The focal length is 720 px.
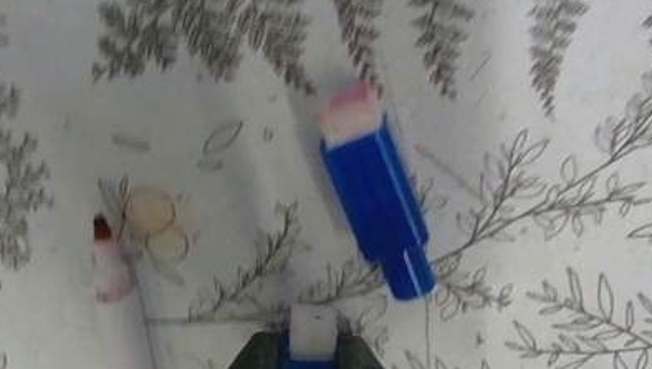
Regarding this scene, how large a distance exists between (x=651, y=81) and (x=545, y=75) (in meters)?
0.019

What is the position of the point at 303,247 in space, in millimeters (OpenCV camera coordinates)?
(-5, 13, 142)

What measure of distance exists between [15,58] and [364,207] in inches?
2.77

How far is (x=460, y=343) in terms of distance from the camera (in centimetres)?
14.6

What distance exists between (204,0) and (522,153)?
0.064 meters

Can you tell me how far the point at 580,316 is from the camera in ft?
0.470

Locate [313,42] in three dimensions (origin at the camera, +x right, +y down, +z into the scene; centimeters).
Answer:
(-0.2, -2.5, 13.0)

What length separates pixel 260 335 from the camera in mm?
141

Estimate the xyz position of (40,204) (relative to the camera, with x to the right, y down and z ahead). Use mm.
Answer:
(-57, 4, 143)

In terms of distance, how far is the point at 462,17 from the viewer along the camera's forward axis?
128 millimetres

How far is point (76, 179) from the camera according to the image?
14.1 cm

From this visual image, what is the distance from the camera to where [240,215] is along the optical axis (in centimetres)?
14.1

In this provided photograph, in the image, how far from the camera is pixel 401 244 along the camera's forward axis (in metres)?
0.129

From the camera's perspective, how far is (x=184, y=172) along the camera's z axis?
0.457 ft

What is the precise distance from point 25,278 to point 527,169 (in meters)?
0.104

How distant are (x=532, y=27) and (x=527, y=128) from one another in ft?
0.058

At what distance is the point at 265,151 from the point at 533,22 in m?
0.053

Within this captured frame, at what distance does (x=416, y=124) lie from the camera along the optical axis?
134 mm
